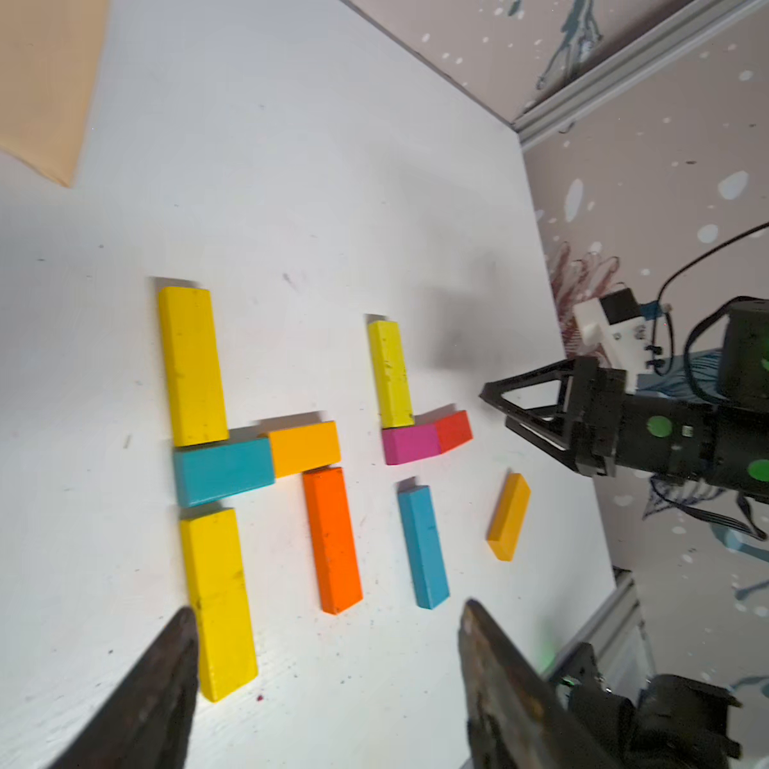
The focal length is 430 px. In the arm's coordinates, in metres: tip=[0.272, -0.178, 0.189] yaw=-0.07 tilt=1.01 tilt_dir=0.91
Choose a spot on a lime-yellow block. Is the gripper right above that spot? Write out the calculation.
Lime-yellow block: at (210, 532)
Going straight down, the gripper lands at: (98, 568)
Offset right in the image ≈ 0.053 m
Offset up in the image ≈ 0.016 m
Image right, in the arm's axes = (cos(yaw), sin(yaw)) = (cos(-0.07), sin(-0.07)) = (0.998, -0.070)
Image up, in the arm's axes = (-sin(yaw), cos(yaw)) = (0.070, 0.998)
Move = offset right × image right + offset up × image up = 0.053 × (0.998, -0.070) + 0.016 × (0.070, 0.998) = (0.054, 0.012) m
New position = tip + move = (0.272, -0.178) + (0.054, 0.012) = (0.326, -0.166) m
Length of the move = √(0.054² + 0.012²) = 0.055 m
Lined up (within 0.02 m)? 0.055 ≥ 0.02, so no
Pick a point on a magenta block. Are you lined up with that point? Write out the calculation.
Magenta block: at (411, 444)
Going straight down, the gripper lands at: (98, 568)
Offset right in the image ≈ 0.237 m
Offset up in the image ≈ 0.082 m
Image right, in the arm's axes = (cos(yaw), sin(yaw)) = (cos(-0.07), sin(-0.07)) = (0.998, -0.070)
Image up, in the arm's axes = (-sin(yaw), cos(yaw)) = (0.070, 0.998)
Move = offset right × image right + offset up × image up = 0.237 × (0.998, -0.070) + 0.082 × (0.070, 0.998) = (0.242, 0.065) m
New position = tip + move = (0.272, -0.178) + (0.242, 0.065) = (0.514, -0.113) m
Length of the move = √(0.242² + 0.065²) = 0.251 m
Lined up (within 0.02 m)? 0.251 ≥ 0.02, so no
